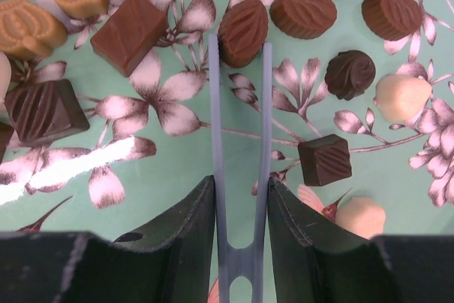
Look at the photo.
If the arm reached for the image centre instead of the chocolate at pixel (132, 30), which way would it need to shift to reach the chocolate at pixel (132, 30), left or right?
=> Left.
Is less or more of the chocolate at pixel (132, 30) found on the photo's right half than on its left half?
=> Less.
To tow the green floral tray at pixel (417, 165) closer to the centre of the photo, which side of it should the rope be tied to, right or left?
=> Left.
